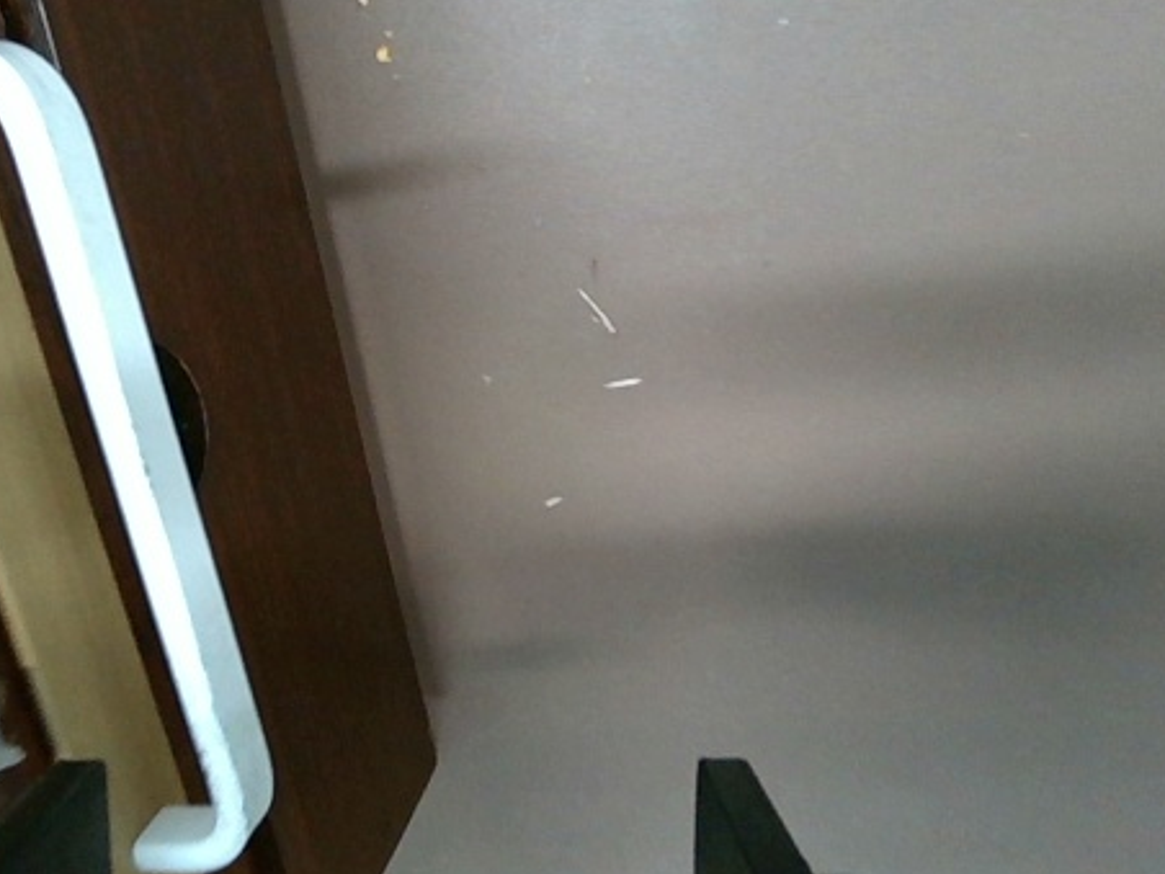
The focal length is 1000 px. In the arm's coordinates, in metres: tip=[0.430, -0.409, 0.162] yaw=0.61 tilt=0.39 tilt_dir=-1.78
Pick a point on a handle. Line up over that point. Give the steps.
Handle: at (192, 839)
Spot straight below the gripper: (589, 420)
Gap right in the image: about -0.052 m
Gap up in the image: about -0.036 m
Image right, in the arm's axes = (cos(yaw), sin(yaw)) = (cos(0.61), sin(0.61)) = (0.820, 0.573)
Image up, in the arm's axes = (-sin(yaw), cos(yaw)) = (-0.573, 0.820)
Move = gap right * image right + gap up * image up = -0.052 * (0.820, 0.573) + (-0.036) * (-0.573, 0.820) = (-0.022, -0.059) m
Goal = tip + move = (0.430, -0.409) + (-0.022, -0.059) = (0.408, -0.468) m
Length of the move = sqrt((-0.022)^2 + (-0.059)^2) = 0.063 m
Already lined up (within 0.02 m)? 0.063 >= 0.02, so no
